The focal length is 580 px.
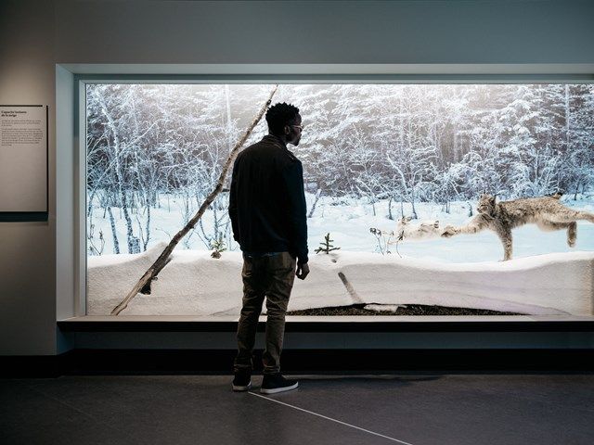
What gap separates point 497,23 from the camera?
3.89m

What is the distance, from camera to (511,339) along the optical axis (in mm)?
4059

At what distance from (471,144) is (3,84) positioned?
3258 millimetres

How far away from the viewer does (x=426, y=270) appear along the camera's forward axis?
420cm

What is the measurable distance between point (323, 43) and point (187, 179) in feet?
4.45

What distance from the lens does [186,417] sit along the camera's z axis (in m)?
2.96

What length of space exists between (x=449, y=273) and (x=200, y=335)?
183 cm

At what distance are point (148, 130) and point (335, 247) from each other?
1.59 metres

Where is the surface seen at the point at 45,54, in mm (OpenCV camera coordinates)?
(-1674, -1119, 3871)

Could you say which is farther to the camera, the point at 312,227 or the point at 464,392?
the point at 312,227

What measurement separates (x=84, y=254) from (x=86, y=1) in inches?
68.5

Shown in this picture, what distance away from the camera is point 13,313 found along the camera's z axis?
384 centimetres

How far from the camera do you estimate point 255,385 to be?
11.8ft

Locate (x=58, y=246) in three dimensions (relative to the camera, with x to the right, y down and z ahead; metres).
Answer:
(-1.59, 0.16, 3.89)

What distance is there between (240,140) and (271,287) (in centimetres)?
134

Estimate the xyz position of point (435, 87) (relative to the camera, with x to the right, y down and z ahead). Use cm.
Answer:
(101, -98, 423)

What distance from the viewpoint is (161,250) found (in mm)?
4207

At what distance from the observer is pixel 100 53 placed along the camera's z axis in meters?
3.87

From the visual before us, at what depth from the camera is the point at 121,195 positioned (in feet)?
13.8

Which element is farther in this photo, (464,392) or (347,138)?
(347,138)
